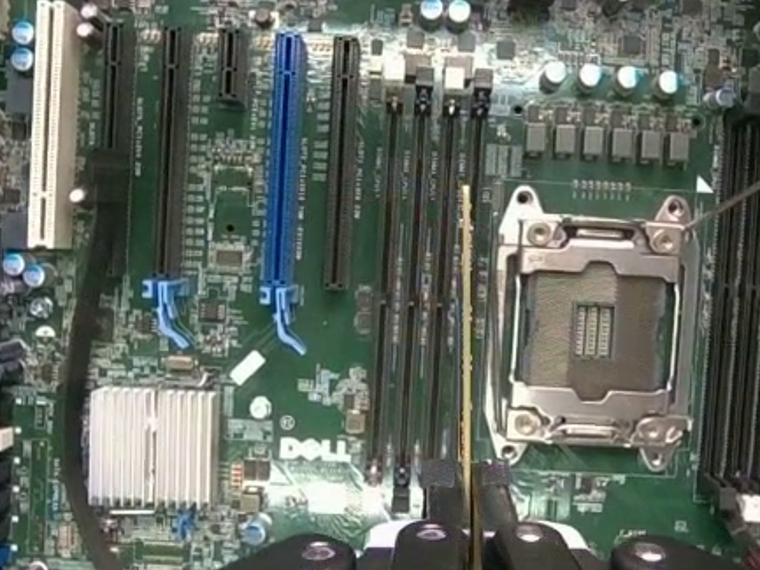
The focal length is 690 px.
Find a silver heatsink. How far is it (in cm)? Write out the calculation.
Pixel: (151, 437)
Edge pixels: (90, 447), (218, 447)
Size in pixels = 218 - 90 = 128 px
Physical size ≈ 4.6 cm
Distance from the camera = focal length · physical size / size in pixels = 690 · 4.6 / 128 = 24.8 cm
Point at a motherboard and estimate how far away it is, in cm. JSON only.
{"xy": [429, 149], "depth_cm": 25.1}
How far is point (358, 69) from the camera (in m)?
0.248
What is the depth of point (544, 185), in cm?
25.5
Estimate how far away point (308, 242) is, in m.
0.254
